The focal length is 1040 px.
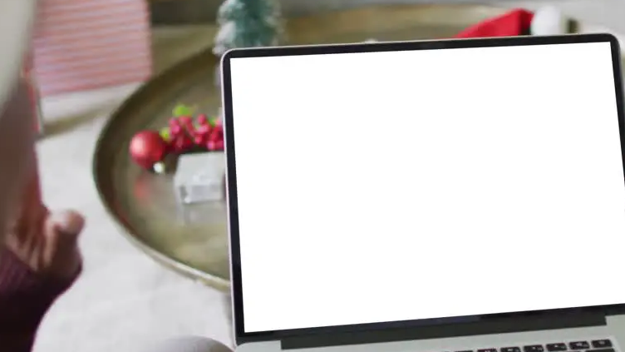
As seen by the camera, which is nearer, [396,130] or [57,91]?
[396,130]

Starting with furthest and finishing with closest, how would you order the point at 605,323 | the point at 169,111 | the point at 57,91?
the point at 57,91, the point at 169,111, the point at 605,323

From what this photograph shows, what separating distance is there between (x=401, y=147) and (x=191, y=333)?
0.89 metres

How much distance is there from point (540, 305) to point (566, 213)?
3.7 inches

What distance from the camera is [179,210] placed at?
5.04 ft

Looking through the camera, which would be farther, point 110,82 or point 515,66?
point 110,82

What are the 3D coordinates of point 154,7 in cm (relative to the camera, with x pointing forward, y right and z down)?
(301, -45, -48)

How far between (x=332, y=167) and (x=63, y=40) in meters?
1.70

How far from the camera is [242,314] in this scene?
97 centimetres

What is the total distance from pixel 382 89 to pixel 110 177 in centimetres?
71

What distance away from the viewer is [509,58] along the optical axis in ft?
3.38

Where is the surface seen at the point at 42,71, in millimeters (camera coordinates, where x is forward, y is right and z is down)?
(2592, -653, -255)

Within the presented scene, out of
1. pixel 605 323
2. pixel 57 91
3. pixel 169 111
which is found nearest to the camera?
pixel 605 323

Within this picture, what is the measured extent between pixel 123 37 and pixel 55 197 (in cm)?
59

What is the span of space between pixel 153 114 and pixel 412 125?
88 centimetres

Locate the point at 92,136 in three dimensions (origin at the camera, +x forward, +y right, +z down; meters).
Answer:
(2.43, -0.50, -0.09)

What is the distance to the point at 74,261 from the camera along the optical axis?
103cm

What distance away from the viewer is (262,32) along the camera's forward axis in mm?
1858

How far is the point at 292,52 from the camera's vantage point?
103 cm

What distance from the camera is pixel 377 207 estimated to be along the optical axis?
1013mm

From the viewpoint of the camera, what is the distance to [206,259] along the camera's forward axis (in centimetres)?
142

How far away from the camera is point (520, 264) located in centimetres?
99

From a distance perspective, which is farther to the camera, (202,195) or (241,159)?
(202,195)
